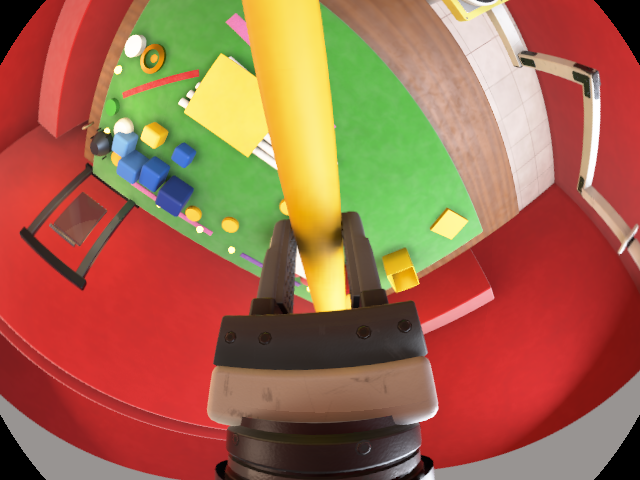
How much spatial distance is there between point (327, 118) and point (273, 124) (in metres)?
0.021

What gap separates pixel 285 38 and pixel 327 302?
0.156m

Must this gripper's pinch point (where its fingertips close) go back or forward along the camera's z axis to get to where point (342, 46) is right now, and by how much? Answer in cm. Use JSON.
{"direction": "forward", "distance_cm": 30.6}

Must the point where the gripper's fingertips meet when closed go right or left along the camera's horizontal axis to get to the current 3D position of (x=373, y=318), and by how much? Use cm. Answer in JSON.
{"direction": "right", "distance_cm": 1.8}

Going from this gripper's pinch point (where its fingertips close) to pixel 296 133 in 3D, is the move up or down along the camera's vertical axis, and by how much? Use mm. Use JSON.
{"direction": "up", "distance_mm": 31}

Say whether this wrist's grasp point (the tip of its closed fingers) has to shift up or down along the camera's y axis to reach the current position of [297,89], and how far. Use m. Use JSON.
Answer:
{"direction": "up", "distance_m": 0.043}

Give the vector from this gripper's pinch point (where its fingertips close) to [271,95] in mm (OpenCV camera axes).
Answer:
(-16, -43, -65)

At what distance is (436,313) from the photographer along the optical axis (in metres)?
1.502

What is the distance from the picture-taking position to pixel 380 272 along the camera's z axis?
1127 millimetres

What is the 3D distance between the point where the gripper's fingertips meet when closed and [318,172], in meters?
0.048

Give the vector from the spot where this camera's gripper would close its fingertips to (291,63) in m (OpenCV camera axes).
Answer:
(-0.008, -0.050, -0.074)

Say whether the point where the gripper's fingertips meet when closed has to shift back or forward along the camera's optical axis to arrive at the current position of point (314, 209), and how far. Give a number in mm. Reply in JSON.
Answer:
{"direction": "back", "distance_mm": 31}

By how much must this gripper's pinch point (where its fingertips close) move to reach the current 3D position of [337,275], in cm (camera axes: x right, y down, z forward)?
(1.2, 3.1, 1.0)

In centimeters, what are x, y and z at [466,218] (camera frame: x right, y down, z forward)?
(68.9, -10.1, 87.2)

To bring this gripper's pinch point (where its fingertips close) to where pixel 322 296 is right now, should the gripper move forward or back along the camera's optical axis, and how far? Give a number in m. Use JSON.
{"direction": "forward", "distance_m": 0.021}

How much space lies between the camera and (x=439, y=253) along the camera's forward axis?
3.404 feet

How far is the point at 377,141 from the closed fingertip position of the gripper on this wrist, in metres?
0.630

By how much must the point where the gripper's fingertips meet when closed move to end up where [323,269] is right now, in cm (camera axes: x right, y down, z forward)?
(0.3, 2.6, 0.0)

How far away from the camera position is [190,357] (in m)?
0.858
